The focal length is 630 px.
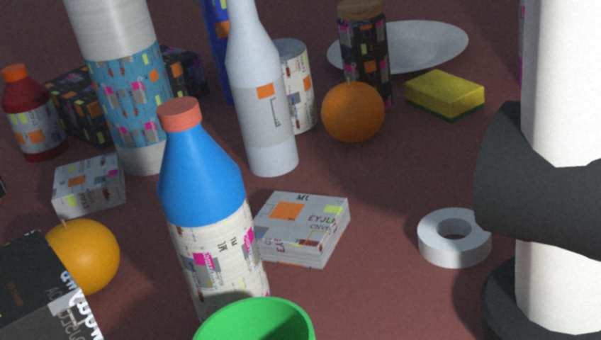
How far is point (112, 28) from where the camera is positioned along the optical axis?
2.289 feet

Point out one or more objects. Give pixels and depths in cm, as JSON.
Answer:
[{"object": "jar", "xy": [365, 45], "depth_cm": 77.5}, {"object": "bottle", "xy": [207, 212], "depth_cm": 45.7}, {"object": "box", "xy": [88, 186], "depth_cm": 73.1}]

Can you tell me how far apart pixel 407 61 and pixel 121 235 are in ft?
1.645

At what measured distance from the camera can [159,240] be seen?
0.671m

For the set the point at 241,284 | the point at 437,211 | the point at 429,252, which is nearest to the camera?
the point at 241,284

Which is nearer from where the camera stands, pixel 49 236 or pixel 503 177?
pixel 503 177

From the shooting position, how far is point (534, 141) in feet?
1.251

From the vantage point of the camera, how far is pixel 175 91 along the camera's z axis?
0.936 metres

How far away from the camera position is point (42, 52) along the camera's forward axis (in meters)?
1.307

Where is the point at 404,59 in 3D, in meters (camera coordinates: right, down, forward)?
(0.158, -0.167, 0.963)

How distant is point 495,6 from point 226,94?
1.699ft

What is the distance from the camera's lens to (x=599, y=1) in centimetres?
32.2

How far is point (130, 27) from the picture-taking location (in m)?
0.707

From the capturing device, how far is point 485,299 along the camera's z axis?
0.477 meters

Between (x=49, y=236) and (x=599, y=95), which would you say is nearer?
(x=599, y=95)

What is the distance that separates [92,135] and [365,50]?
390 millimetres

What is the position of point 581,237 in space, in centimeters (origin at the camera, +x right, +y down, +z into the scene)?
(16.7, 4.0, 37.7)

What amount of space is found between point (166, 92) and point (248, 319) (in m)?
0.395
